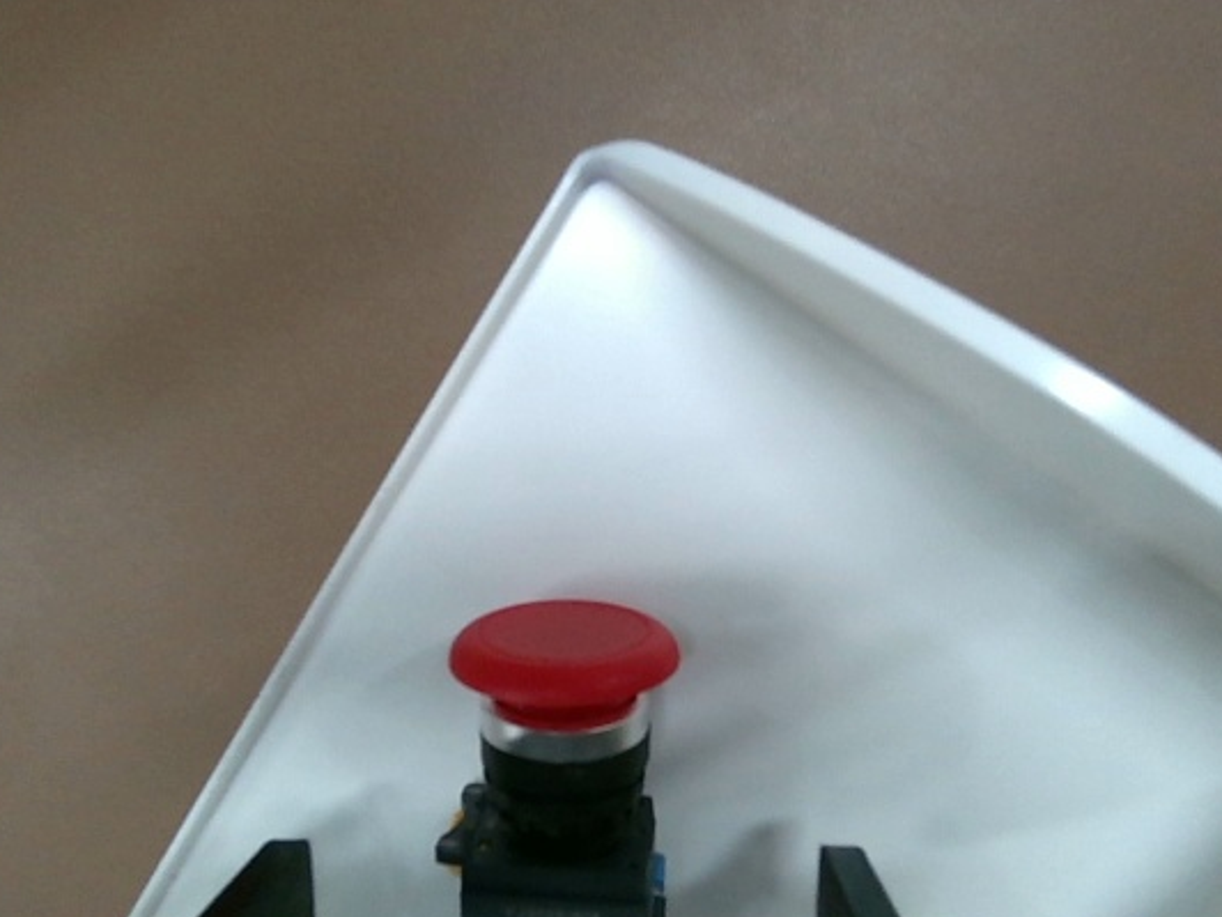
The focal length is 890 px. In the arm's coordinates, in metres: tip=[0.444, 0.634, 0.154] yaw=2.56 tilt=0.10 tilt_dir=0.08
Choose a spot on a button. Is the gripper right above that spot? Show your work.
Button: at (561, 798)
Where the gripper would land: (574, 871)
Error right in the image ≈ 0.000 m
Error up in the image ≈ 0.020 m
Image right, in the arm's axes = (cos(yaw), sin(yaw)) = (cos(2.56), sin(2.56)) = (-0.836, 0.549)
Image up, in the arm's axes = (-sin(yaw), cos(yaw)) = (-0.549, -0.836)
Move = error right · image right + error up · image up = 0.000 · (-0.836, 0.549) + 0.020 · (-0.549, -0.836) = (-0.011, -0.017) m
Target = tip + move = (0.444, 0.634) + (-0.011, -0.017) = (0.433, 0.617) m
Length of the move = √((-0.011)² + (-0.017)²) = 0.02025 m
Lined up (within 0.02 m)? 0.02025 ≥ 0.02, so no
